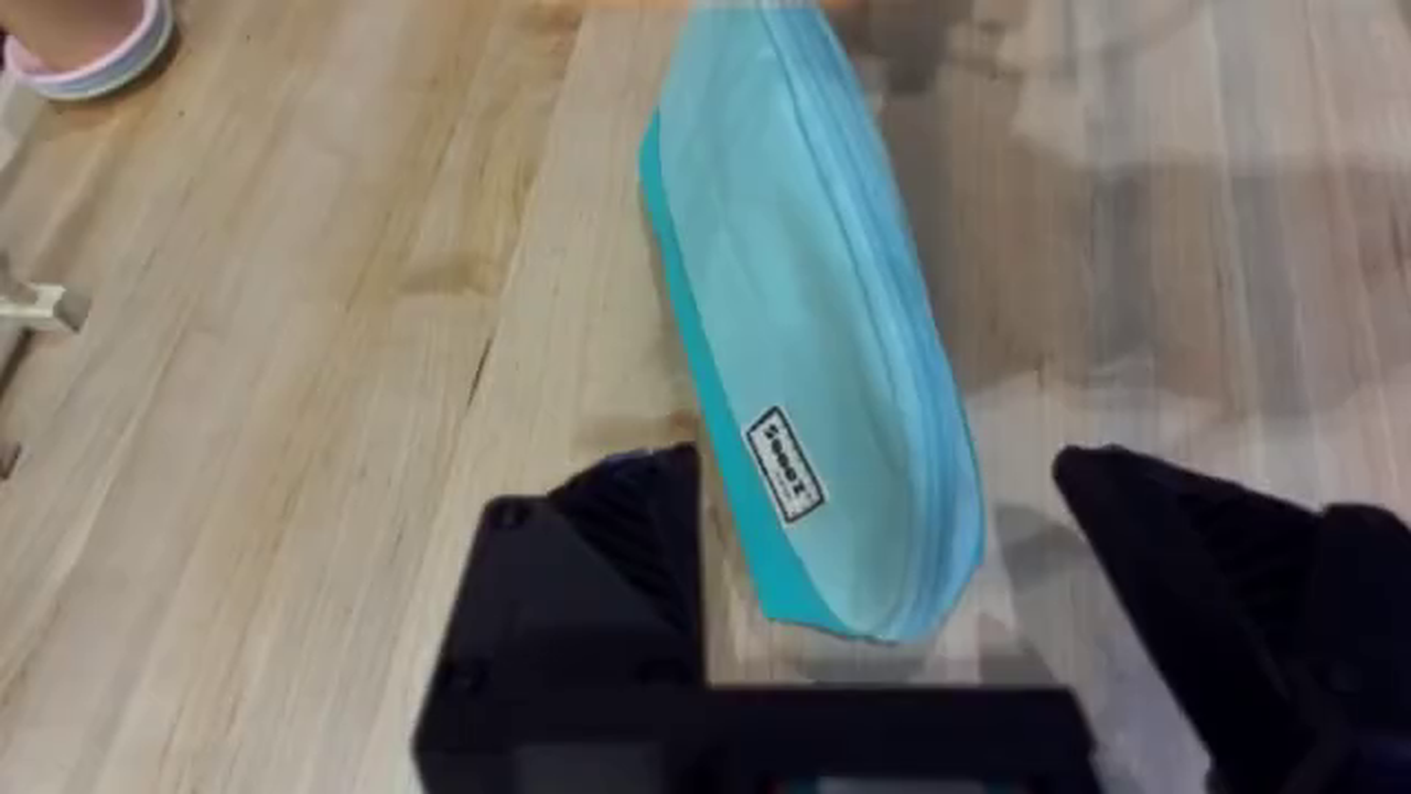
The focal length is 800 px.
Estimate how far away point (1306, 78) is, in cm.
32.7
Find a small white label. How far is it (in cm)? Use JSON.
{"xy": [796, 488], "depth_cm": 22.6}
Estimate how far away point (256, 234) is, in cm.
35.9
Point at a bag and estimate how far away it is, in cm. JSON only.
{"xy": [821, 371], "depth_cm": 21.1}
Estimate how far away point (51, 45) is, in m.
0.382
